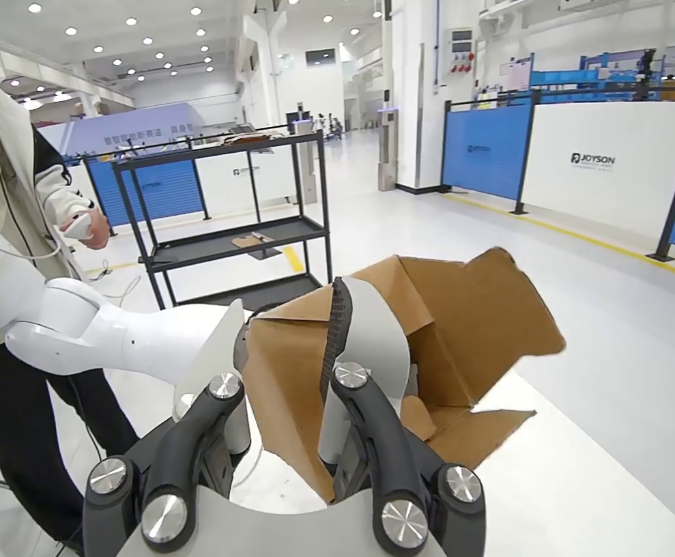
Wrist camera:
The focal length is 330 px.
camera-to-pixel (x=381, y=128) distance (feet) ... 14.5
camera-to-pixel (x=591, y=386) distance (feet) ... 4.7
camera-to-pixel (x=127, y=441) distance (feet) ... 3.2
